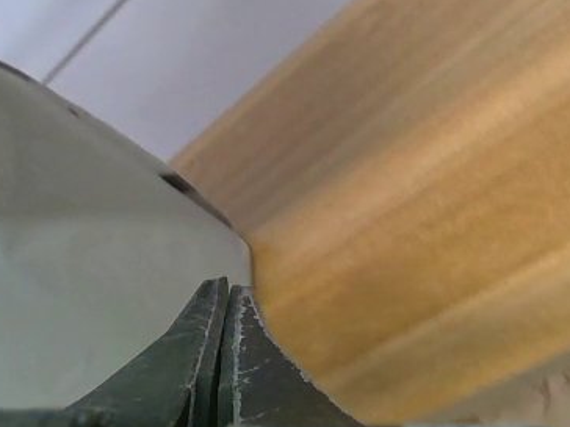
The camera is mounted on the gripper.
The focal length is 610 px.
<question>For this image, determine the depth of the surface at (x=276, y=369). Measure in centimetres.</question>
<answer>The depth is 9.3 cm.</answer>
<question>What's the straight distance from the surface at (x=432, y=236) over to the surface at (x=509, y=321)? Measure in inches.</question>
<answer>Approximately 1.4 in.</answer>
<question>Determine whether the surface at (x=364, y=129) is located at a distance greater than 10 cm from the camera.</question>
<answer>Yes</answer>
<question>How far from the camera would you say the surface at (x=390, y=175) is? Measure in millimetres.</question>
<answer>190 mm, roughly.</answer>
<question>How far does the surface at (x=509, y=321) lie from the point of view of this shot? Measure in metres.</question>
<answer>That's 0.137 m.</answer>
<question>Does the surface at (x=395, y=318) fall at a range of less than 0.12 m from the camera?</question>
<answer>No</answer>
